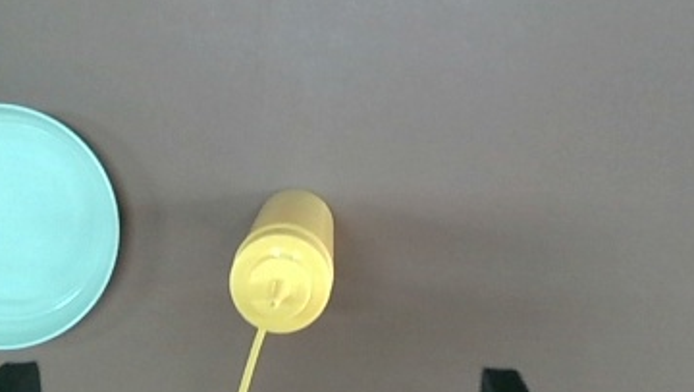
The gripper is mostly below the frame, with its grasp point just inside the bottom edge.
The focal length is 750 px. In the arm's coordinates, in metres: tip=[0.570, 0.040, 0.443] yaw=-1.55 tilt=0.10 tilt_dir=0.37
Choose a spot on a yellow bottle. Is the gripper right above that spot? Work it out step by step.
Yellow bottle: at (284, 257)
Where the gripper would land: (317, 175)
Error right in the image ~ -0.017 m
Error up in the image ~ -0.031 m
Image right, in the arm's axes = (cos(yaw), sin(yaw)) = (cos(-1.55), sin(-1.55)) = (0.021, -1.000)
Image up, in the arm's axes = (-sin(yaw), cos(yaw)) = (1.000, 0.021)
Move = error right * image right + error up * image up = -0.017 * (0.021, -1.000) + (-0.031) * (1.000, 0.021) = (-0.031, 0.016) m
Goal = tip + move = (0.570, 0.040) + (-0.031, 0.016) = (0.539, 0.056) m
Length of the move = sqrt((-0.031)**2 + 0.016**2) = 0.035 m
Lined up (within 0.02 m)? 0.035 >= 0.02, so no
